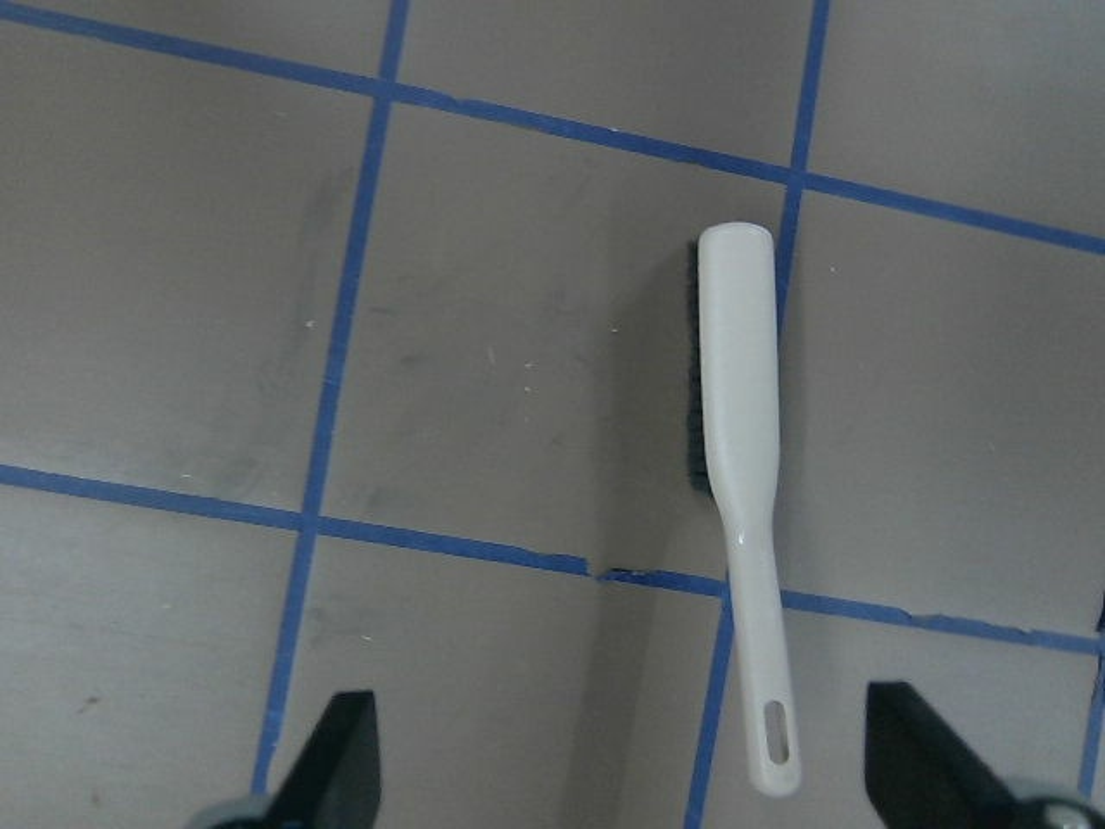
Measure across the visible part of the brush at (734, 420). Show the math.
Actual size: about 28.3 cm
Edge pixels: (724, 225), (753, 782)
Apparent size = sqrt((753 - 724)^2 + (782 - 225)^2) = 558 px
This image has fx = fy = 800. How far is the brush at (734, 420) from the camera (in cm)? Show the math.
Distance from the camera = focal length * actual size / apparent size = 800 * 28.3 / 558 = 40.6 cm
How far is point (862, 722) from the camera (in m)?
0.47
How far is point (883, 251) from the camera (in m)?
0.47
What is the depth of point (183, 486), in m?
0.42
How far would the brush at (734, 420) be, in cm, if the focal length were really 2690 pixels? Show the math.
Distance from the camera = focal length * actual size / apparent size = 2690 * 28.3 / 558 = 136.4 cm
